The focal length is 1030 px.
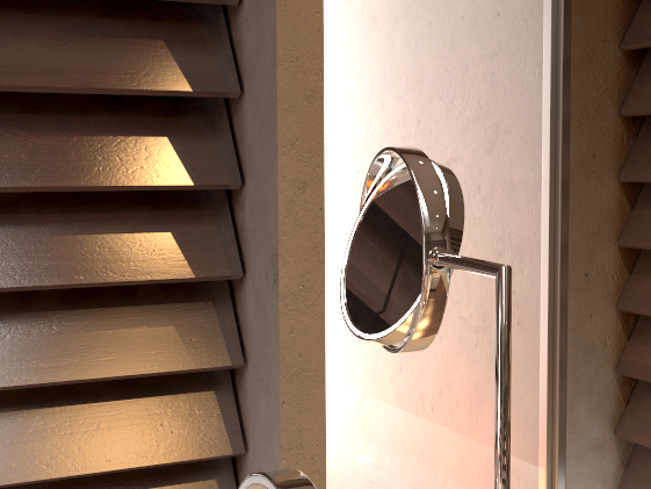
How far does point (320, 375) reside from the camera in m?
2.06

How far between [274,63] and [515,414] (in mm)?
1409

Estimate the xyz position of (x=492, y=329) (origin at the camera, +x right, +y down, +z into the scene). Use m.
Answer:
(0.47, 0.24, 2.88)

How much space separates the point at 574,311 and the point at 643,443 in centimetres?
42

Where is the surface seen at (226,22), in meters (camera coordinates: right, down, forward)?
(-0.21, -0.48, 2.22)

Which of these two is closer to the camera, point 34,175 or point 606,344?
point 34,175

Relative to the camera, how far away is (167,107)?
7.10 feet

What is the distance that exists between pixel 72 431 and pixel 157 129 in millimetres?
636

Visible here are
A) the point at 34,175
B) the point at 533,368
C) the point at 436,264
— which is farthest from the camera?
the point at 533,368

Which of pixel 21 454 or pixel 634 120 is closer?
pixel 21 454

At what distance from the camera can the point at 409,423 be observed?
2.78 meters

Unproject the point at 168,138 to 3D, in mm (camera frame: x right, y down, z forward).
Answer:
(-323, -218, 2131)

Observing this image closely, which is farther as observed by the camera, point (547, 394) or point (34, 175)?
point (547, 394)

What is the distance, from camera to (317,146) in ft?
6.66

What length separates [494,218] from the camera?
112 inches

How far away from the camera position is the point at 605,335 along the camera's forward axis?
119 inches

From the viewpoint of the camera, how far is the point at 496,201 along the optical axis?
2.85m

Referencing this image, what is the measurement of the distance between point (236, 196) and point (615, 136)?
1310mm

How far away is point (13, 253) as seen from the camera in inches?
78.5

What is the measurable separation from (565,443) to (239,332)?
1227 millimetres

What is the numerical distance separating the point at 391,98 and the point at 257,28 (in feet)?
2.30

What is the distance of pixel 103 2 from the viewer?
2106 millimetres

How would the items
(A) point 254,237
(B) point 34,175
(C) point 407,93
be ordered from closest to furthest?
(B) point 34,175 < (A) point 254,237 < (C) point 407,93
